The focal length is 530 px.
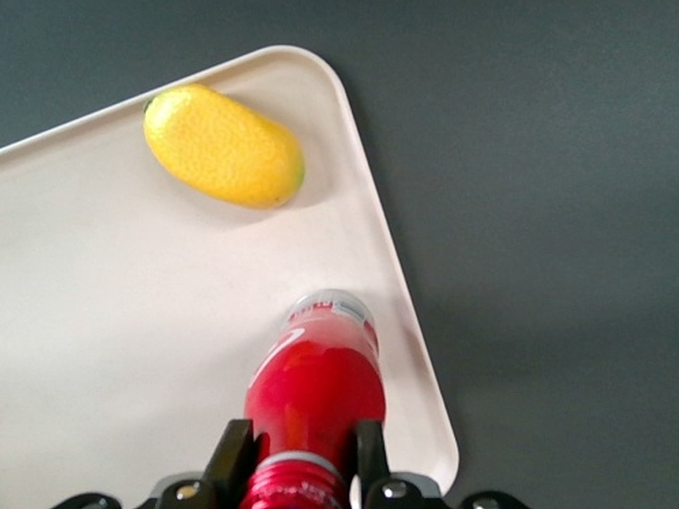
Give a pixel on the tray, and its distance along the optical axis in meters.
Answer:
[94,336], 0.304 meters

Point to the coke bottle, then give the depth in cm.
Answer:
(312, 397), 15.1 cm

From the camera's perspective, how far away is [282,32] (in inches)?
11.09

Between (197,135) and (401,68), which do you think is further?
(401,68)

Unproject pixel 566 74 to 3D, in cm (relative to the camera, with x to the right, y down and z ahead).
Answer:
(11.8, -9.4, 27.6)

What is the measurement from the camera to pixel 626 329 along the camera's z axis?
0.944ft

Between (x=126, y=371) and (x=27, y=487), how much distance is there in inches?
4.05

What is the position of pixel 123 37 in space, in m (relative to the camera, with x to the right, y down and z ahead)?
(-0.118, -0.119, 0.286)

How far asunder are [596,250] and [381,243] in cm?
11.6

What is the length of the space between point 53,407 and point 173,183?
0.511ft

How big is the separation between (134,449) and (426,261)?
207mm

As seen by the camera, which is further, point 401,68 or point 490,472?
point 490,472

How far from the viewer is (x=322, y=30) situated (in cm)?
28.0

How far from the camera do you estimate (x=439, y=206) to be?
0.286 m

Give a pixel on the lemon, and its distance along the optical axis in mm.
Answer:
[225,148], 245 mm

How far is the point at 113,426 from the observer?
30.9 centimetres

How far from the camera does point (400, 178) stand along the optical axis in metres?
0.286

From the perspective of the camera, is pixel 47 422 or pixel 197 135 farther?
pixel 47 422

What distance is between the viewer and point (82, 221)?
0.976 feet

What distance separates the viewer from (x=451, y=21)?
0.276m
